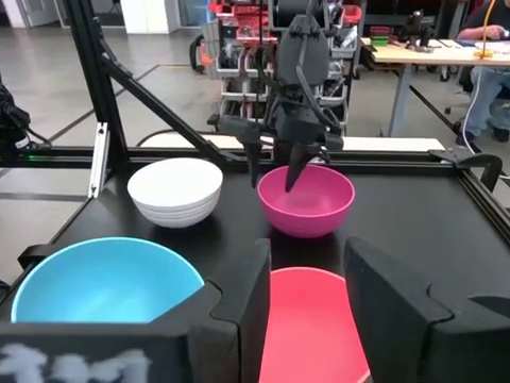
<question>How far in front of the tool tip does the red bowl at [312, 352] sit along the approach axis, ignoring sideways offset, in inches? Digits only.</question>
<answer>7.2</answer>
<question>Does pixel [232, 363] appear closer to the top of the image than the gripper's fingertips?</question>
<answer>no</answer>
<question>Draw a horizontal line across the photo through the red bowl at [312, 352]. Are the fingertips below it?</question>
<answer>no</answer>
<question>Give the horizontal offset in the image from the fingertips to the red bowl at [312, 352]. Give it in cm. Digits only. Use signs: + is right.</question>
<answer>+3.0</answer>
